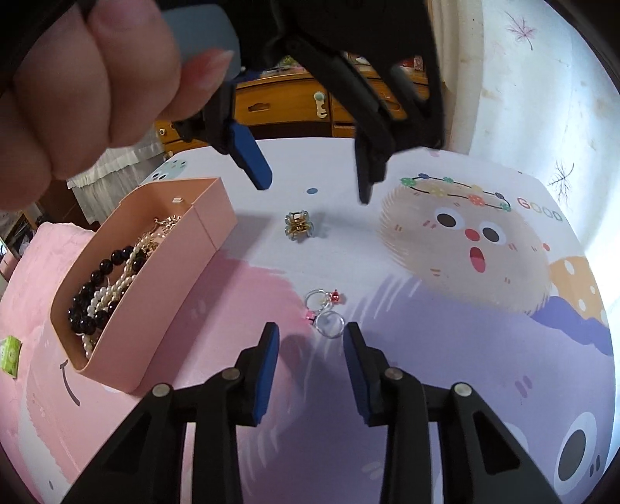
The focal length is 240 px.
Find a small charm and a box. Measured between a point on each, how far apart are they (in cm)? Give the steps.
Small charm: at (298, 221), depth ≈ 17.7 cm
Box: at (136, 328), depth ≈ 11.6 cm
Gap in the image plane ≈ 12.4 cm
Depth gap = 17.7 - 11.6 = 6.1 cm
Total distance = √(gap in the image plane² + depth gap²) = √(12.4² + 6.1²) = 13.8 cm
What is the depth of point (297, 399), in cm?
11.1
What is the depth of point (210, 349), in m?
0.134
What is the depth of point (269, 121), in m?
0.710
